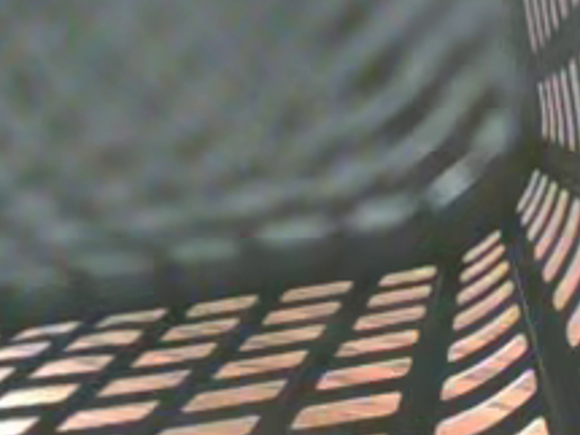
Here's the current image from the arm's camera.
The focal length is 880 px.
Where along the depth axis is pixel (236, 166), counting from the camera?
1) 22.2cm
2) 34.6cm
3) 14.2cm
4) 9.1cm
2) 34.6cm
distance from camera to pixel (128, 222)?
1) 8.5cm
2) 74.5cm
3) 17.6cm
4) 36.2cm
4) 36.2cm
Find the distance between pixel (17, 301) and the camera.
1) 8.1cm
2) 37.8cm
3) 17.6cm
2) 37.8cm
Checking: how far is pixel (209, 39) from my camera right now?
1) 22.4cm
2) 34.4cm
2) 34.4cm
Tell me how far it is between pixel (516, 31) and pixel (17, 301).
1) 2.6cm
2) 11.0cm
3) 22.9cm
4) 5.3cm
3) 22.9cm
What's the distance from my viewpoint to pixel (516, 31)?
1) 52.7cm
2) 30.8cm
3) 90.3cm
2) 30.8cm
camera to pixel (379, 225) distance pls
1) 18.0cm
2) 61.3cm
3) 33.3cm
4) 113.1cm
3) 33.3cm
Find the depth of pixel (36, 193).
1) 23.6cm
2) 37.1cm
2) 37.1cm
